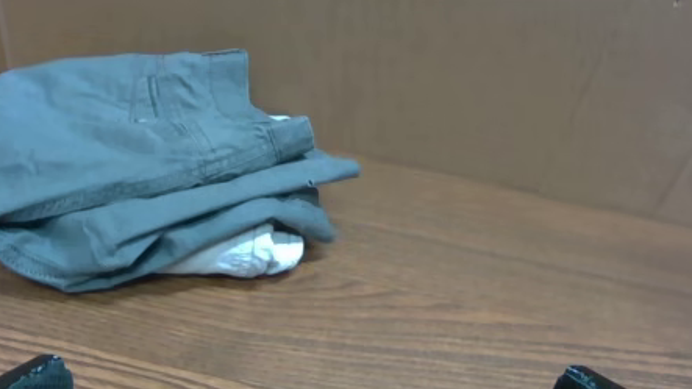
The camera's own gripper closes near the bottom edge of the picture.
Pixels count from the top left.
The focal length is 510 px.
the grey cloth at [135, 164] forward offset from the jaw tips along the gripper's pointing direction: 11 inches
the grey cloth horizontal offset from tool tip: left by 5 inches
